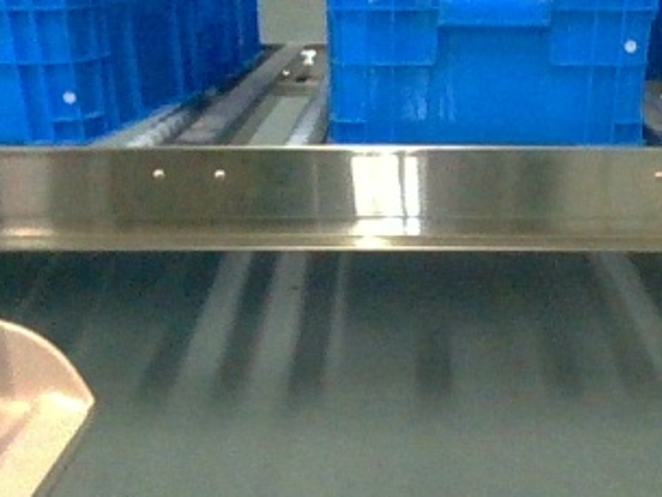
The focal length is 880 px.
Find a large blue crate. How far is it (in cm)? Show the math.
Position in the image: (515, 53)
Opposite edges: (328, 49), (644, 54)
Apparent size = sqrt((644 - 328)^2 + (54 - 49)^2) = 316 px
Real size ≈ 29.8 cm
Depth = focal length * real size / apparent size = 880 * 29.8 / 316 = 83.0 cm
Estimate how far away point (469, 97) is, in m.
0.85
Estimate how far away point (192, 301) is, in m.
1.37
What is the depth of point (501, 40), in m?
0.83
